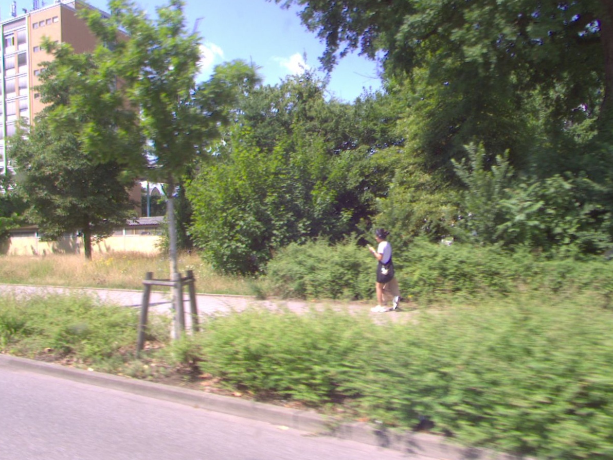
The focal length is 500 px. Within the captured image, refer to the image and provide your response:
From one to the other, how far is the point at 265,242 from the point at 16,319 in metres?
10.4

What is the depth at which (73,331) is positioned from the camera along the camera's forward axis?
22.9 feet

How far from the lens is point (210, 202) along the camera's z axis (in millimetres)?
17362

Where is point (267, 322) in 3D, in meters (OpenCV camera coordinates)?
(-0.46, 1.06, 6.04)

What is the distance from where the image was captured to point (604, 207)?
9.08 m

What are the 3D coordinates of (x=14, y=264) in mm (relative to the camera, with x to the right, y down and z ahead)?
(-14053, 1634, 25119)

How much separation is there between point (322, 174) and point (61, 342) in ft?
46.5

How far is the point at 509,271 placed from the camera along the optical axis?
371 inches

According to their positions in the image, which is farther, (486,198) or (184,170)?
(486,198)

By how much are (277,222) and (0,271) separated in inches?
538

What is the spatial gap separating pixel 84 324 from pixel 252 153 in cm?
1225

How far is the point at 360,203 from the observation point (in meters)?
23.1

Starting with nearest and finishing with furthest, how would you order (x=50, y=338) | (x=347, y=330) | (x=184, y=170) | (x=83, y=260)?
(x=347, y=330) < (x=184, y=170) < (x=50, y=338) < (x=83, y=260)

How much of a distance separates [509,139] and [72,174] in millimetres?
21026

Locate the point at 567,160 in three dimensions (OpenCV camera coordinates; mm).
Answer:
(6287, -1614, 11905)

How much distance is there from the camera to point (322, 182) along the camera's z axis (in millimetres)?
21029

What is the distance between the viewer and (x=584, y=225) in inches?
380

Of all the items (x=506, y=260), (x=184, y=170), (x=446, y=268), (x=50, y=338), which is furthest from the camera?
(x=446, y=268)

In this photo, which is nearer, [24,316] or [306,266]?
[24,316]

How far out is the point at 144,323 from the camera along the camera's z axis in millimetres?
6605

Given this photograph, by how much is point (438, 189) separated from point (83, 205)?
17335 millimetres

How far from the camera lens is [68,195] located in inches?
1040

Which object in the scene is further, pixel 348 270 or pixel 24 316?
pixel 348 270
